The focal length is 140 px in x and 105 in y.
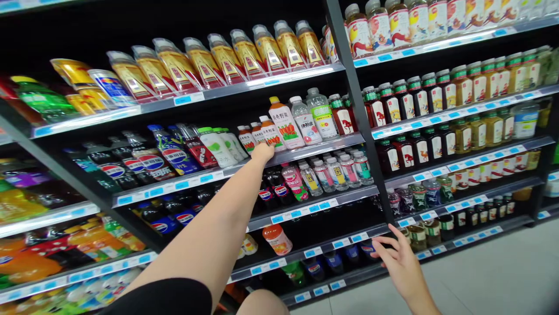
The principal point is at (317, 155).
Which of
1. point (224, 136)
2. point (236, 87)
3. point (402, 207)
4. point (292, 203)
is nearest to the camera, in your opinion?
point (236, 87)

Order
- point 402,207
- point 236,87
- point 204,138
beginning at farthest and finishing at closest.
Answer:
point 402,207
point 204,138
point 236,87

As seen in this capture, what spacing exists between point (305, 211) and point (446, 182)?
2.328 feet

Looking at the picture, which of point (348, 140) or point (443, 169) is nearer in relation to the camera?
point (348, 140)

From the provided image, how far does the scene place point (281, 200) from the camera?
60.1cm

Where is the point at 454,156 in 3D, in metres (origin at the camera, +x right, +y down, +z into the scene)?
(0.669, 0.005, 0.679)

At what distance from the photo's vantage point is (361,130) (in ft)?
1.61

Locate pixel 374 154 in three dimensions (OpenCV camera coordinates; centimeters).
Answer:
(20.9, -0.5, 52.1)

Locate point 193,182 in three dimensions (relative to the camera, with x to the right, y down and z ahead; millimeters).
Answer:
(-416, 118, 463)

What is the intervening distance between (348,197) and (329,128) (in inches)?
14.84

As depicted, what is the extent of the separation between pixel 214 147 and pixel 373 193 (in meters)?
0.64

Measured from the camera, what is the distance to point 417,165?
67.4 cm

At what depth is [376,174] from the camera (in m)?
0.56

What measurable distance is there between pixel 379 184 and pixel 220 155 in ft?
2.04

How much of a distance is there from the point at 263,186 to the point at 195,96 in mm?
441

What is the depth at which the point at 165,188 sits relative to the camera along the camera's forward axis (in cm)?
46.1

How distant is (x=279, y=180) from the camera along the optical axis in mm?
572

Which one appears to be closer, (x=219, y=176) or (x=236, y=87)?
(x=236, y=87)

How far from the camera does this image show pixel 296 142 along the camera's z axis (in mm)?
510

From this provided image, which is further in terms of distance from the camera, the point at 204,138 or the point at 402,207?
the point at 402,207

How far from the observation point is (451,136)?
0.64 m

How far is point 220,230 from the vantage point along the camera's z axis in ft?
0.65

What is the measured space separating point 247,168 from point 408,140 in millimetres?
654
